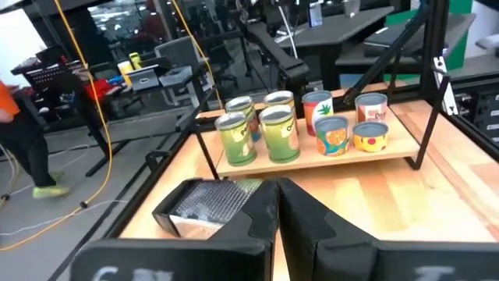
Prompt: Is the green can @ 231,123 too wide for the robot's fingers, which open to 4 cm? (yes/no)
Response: yes

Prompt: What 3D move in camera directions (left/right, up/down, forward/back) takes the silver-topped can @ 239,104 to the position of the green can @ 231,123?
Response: left: 1.2 cm / down: 5.4 cm / back: 10.1 cm

